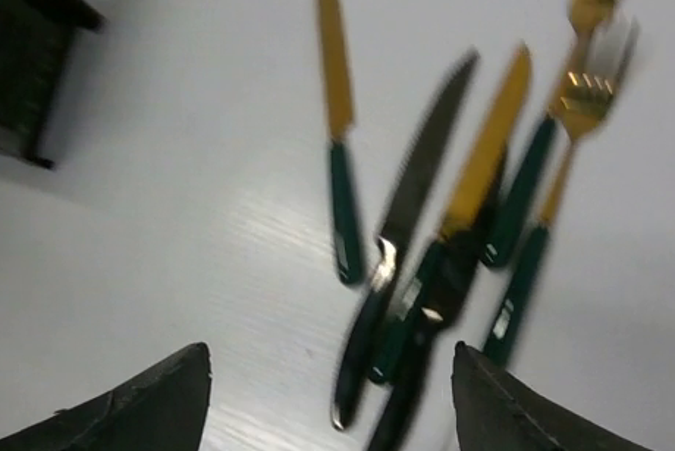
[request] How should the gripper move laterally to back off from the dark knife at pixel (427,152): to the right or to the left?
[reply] Left.
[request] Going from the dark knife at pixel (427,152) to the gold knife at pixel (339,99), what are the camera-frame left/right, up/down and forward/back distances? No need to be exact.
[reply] 0.05 m left; 0.04 m up; 0.02 m forward.
